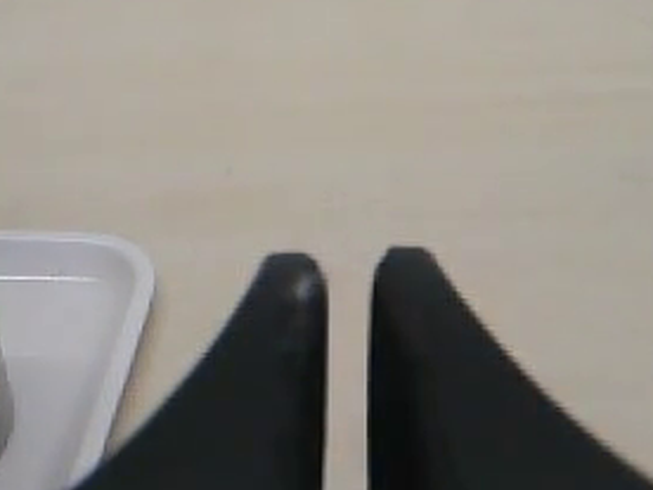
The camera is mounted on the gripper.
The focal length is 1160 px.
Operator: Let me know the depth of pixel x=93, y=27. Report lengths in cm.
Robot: The camera is 62.6 cm from pixel x=93, y=27.
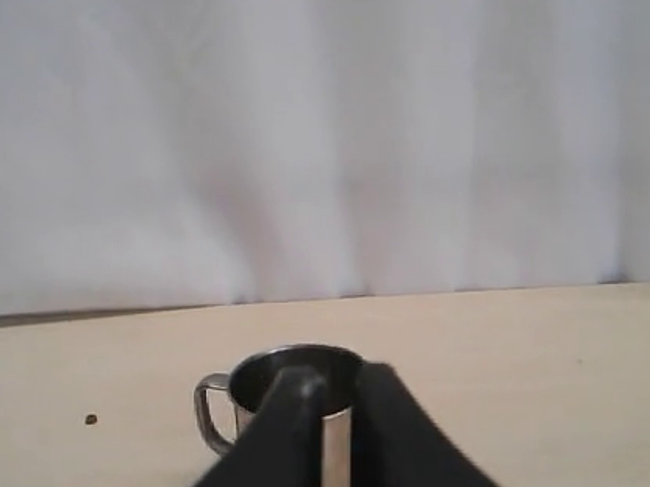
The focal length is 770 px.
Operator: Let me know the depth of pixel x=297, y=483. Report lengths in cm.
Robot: The camera is 8.0 cm from pixel x=297, y=483.
